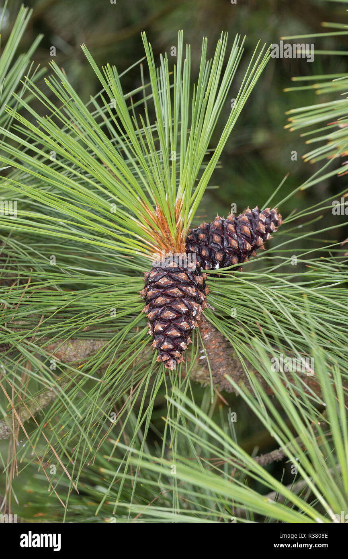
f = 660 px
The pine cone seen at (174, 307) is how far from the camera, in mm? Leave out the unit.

486

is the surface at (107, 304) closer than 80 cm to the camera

Yes

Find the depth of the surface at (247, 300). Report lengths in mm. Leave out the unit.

513

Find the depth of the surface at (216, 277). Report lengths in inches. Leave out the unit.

20.7

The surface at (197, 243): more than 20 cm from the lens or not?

Yes

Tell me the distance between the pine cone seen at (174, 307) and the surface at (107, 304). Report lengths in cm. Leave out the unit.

5.9

